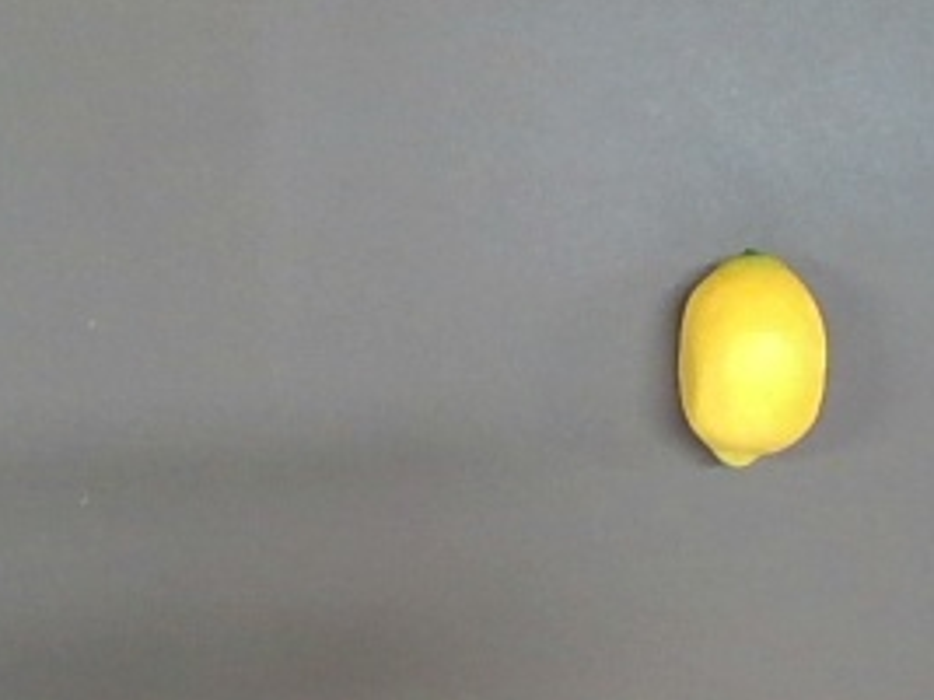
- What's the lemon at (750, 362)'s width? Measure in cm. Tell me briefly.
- The true width of the lemon at (750, 362) is 6.1 cm.
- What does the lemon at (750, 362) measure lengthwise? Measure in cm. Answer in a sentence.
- Judging from the image, the lemon at (750, 362) is about 8.7 cm long.
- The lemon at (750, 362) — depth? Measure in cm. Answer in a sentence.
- The image puts the lemon at (750, 362) at a depth of 54.7 cm.
